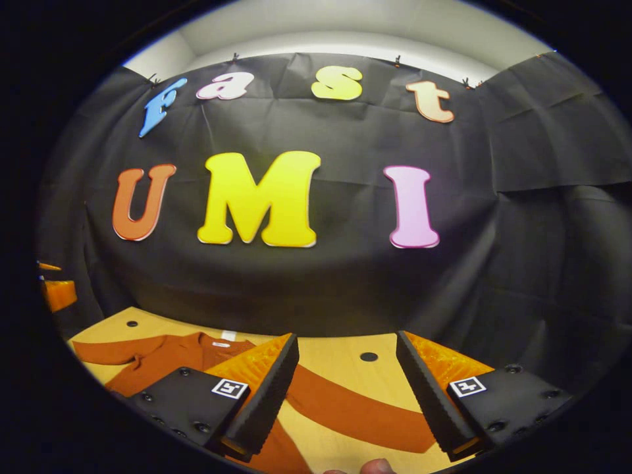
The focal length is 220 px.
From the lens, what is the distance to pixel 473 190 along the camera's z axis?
1.977 ft

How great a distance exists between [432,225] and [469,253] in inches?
8.02

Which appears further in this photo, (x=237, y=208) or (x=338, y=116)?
(x=338, y=116)

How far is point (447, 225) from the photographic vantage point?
1.958 feet

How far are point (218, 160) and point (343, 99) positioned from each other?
1.657ft

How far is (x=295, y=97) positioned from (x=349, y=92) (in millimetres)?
209

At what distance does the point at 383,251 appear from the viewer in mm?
585

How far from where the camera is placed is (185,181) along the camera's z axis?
1.831 ft

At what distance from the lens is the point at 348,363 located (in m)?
0.47

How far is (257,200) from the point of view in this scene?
558mm

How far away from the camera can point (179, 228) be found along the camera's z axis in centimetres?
55.4

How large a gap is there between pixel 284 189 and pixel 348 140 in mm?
284

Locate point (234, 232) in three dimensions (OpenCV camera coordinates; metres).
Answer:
(-0.228, -0.014, 0.556)

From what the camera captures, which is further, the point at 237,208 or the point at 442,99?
the point at 442,99

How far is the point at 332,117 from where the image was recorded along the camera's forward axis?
0.62 metres

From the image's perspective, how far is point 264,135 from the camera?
59.4cm

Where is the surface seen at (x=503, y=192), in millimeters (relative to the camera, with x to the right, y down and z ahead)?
(703, -205, 551)

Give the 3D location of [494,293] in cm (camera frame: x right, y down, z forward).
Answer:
(64.3, 23.6, 54.4)

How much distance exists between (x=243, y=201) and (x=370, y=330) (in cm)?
61.0

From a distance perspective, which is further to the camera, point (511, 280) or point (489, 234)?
point (489, 234)

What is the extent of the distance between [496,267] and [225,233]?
921 mm
